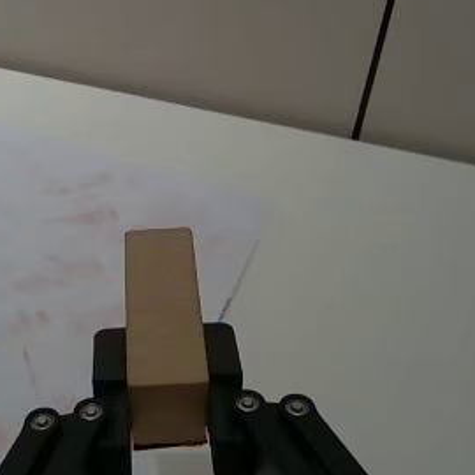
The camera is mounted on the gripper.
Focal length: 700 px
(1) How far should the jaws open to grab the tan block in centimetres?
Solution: 1.9
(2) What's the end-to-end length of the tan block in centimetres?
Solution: 5.2
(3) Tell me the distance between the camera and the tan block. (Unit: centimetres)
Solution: 16.3
